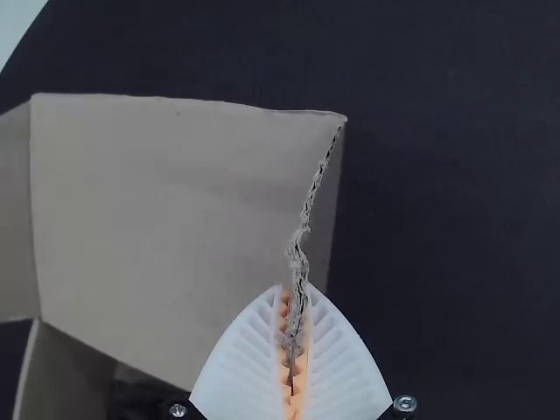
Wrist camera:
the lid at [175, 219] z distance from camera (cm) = 20
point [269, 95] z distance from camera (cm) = 36
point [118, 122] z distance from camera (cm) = 21
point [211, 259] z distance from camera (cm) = 20
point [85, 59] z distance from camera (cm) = 46
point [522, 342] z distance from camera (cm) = 25
